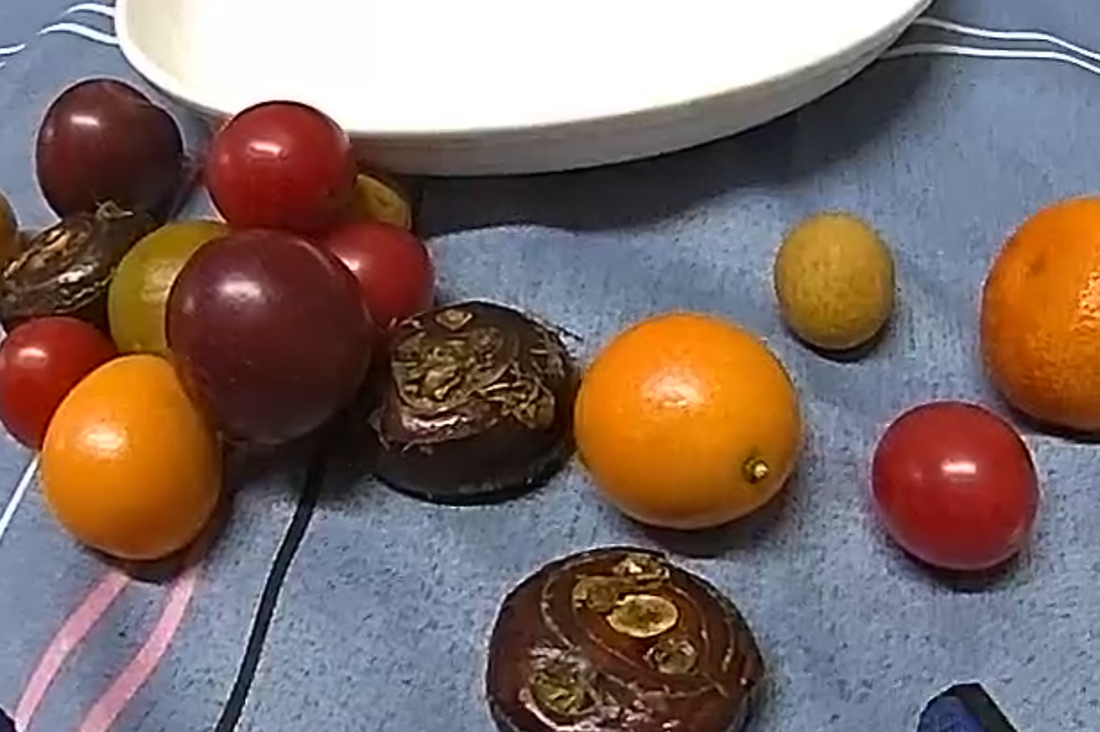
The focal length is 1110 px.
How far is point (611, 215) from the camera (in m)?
0.26
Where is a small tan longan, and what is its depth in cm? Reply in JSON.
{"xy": [832, 281], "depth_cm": 20.7}
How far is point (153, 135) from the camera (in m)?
0.27
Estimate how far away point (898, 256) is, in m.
0.23
